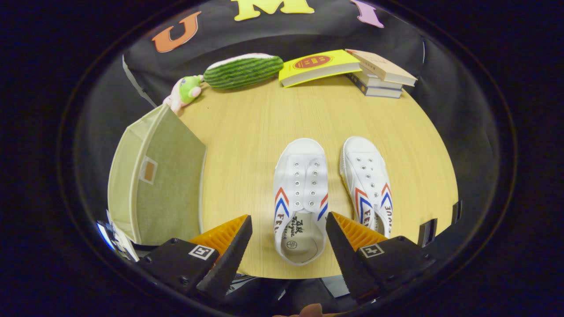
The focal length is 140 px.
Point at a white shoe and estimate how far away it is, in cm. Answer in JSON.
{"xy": [300, 190], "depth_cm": 20.0}
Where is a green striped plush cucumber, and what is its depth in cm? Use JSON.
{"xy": [235, 73], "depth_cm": 34.3}
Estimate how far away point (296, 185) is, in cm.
20.5
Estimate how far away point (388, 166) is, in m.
0.226
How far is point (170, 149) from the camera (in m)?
0.175
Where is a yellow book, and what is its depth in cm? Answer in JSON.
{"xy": [320, 65], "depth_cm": 32.9}
